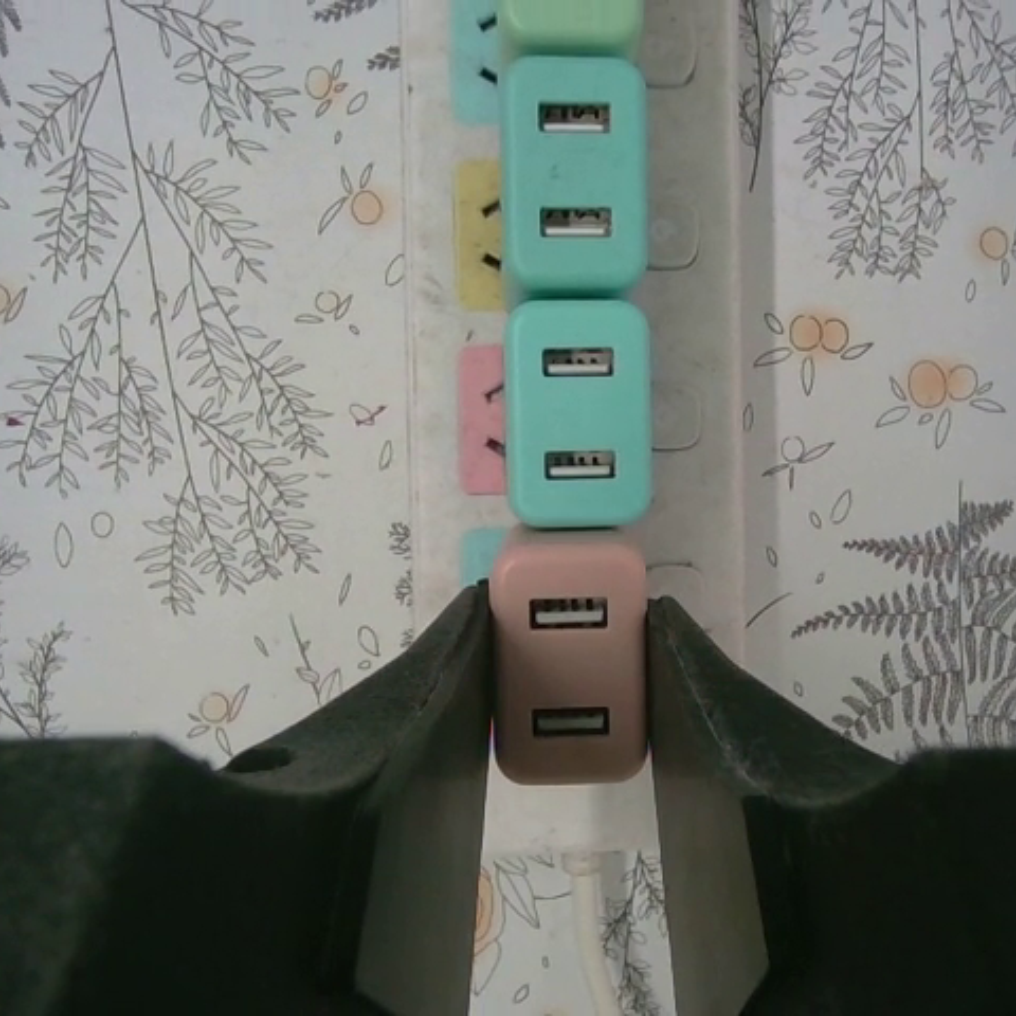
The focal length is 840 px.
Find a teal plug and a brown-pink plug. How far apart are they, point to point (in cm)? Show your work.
Teal plug: pixel (578, 413), depth ~ 14.6 cm
Brown-pink plug: pixel (570, 678), depth ~ 13.5 cm
Offset across the image ~ 4.4 cm
Depth offset = 14.6 - 13.5 = 1.1 cm
Straight-line distance = sqrt(offset across the image**2 + depth offset**2) = sqrt(4.4**2 + 1.1**2) = 4.5 cm
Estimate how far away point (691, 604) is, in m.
0.195
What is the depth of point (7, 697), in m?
0.214
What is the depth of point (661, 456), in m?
0.193
